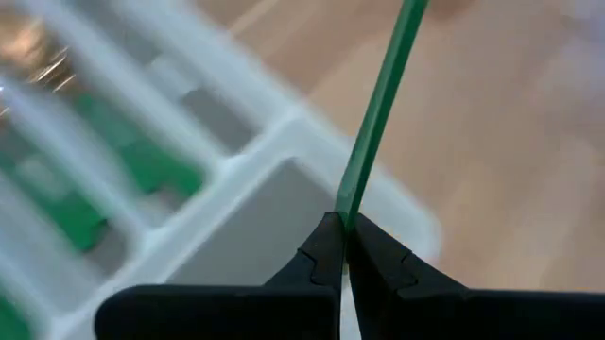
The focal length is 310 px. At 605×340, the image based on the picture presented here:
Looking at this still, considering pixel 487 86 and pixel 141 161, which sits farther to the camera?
pixel 487 86

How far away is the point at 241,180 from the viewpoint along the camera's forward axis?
0.201 meters

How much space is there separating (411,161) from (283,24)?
0.165 meters

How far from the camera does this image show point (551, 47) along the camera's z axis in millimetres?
292

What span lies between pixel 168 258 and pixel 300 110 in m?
0.118

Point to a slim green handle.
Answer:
(380,104)

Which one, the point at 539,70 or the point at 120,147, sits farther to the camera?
the point at 539,70

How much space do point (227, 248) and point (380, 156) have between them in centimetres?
13.7

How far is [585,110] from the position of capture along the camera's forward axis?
0.908ft

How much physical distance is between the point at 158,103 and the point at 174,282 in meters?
0.134

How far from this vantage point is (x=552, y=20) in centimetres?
30.1

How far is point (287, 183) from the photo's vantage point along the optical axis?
23.1 cm

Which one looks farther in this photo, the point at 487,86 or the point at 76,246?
the point at 487,86

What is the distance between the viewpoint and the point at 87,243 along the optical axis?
20.3 centimetres

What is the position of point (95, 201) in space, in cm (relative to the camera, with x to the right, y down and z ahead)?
(-14.6, 2.0, 21.2)

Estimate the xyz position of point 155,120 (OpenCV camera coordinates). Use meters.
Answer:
(-0.113, -0.040, 0.230)

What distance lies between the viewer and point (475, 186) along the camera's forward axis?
0.248 m

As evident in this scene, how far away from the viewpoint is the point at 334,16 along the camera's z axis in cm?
27.9
